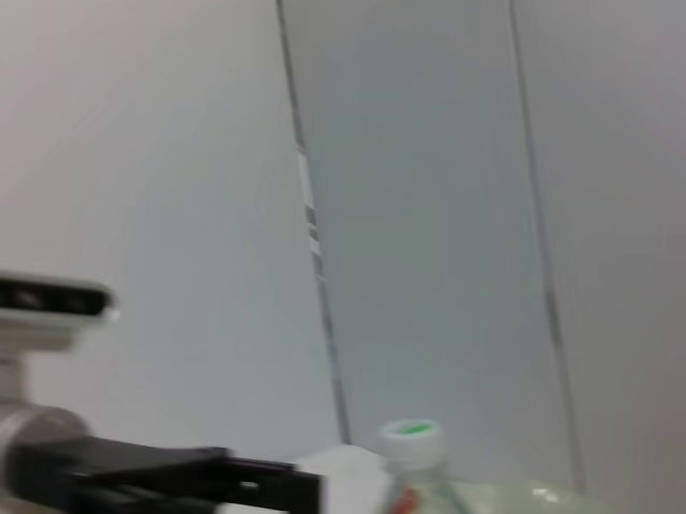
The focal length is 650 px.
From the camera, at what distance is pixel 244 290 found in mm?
854

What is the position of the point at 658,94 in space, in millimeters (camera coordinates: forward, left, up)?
(459, -216, 115)

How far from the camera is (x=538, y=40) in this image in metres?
0.540

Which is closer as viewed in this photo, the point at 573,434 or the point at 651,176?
the point at 651,176

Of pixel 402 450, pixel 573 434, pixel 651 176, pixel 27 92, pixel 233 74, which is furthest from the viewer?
pixel 233 74

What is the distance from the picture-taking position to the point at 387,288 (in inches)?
30.28

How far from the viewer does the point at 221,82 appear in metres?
0.850

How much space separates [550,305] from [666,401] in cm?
11.9

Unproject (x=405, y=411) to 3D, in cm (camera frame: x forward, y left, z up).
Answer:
(77.5, -6.6, -18.2)

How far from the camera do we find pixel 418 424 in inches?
13.16

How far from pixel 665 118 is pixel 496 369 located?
282mm

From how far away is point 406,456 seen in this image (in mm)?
317

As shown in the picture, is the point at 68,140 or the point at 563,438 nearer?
the point at 563,438

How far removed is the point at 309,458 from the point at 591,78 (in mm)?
587

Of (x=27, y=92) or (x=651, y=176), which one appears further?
(x=27, y=92)

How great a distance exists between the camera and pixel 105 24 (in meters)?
0.793

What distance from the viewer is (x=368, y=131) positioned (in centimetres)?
75.9

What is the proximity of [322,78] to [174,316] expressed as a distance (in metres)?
0.354

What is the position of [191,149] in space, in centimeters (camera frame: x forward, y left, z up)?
(83.1, 20.3, 14.0)

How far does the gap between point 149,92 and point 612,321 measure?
1.971ft

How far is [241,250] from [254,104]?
196 millimetres

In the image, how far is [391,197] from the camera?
73.8 cm

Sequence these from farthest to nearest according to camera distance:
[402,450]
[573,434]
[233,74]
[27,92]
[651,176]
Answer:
[233,74] → [27,92] → [573,434] → [651,176] → [402,450]
